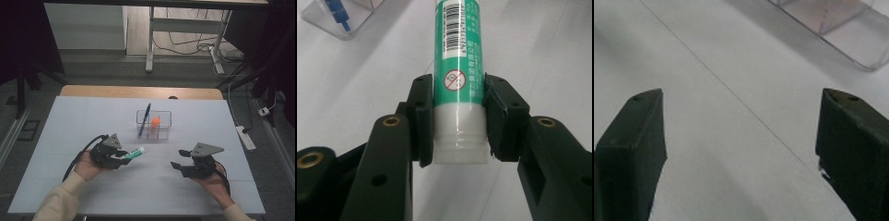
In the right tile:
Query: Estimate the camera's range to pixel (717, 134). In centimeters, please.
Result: 17.4
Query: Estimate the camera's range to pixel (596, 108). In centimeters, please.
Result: 17.9
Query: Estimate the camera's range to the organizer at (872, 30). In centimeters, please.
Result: 19.9
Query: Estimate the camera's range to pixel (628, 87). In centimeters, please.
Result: 18.9
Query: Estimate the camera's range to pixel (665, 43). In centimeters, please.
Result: 21.5
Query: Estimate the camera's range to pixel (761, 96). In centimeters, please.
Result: 19.1
